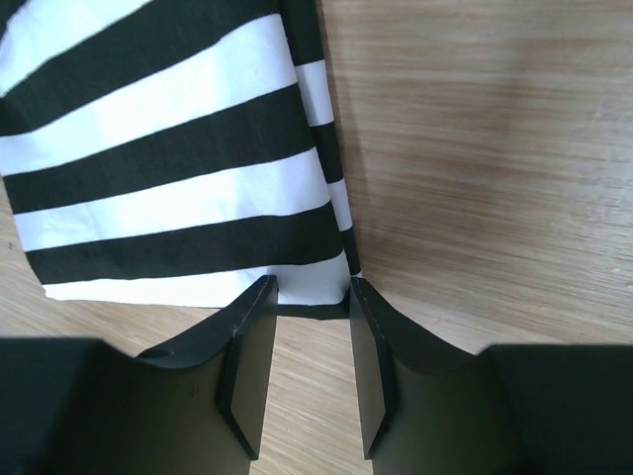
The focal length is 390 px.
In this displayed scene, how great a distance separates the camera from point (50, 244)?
0.190m

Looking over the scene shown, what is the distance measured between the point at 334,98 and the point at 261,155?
0.031m

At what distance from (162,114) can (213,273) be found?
64 mm

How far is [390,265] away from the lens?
0.146 metres

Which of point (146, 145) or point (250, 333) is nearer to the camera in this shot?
point (250, 333)

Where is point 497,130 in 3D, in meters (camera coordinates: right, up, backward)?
(0.051, 0.030, -0.109)

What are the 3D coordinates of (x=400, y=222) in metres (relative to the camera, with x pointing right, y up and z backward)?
(0.029, 0.005, -0.136)

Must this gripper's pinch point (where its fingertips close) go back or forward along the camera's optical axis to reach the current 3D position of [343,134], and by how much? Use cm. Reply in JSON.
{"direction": "back", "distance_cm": 1.8}

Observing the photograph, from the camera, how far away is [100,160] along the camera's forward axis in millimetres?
165

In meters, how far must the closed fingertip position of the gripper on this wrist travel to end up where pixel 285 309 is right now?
0.015

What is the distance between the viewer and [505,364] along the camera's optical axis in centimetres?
3.3

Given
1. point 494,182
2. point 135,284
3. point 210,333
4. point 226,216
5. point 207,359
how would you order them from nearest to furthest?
point 207,359, point 210,333, point 494,182, point 226,216, point 135,284

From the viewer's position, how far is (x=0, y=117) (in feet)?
0.603

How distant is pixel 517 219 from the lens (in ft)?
0.385

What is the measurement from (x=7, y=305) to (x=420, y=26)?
16.99 inches

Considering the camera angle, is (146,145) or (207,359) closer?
(207,359)

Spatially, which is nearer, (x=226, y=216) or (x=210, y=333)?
(x=210, y=333)

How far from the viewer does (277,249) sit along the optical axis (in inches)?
5.58

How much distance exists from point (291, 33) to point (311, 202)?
0.171 ft

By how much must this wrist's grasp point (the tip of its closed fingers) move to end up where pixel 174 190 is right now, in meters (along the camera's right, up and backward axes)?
(-0.054, 0.037, -0.004)

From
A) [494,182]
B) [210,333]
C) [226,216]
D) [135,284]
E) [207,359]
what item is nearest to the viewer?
[207,359]

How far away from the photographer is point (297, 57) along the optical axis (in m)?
0.119

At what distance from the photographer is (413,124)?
0.390ft

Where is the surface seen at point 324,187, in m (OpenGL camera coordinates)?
(0.002, 0.017, -0.130)

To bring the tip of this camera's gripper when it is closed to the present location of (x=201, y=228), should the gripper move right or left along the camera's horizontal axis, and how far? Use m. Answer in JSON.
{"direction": "left", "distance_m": 0.043}

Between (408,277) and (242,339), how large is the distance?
0.261 feet

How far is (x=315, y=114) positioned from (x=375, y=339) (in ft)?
0.248
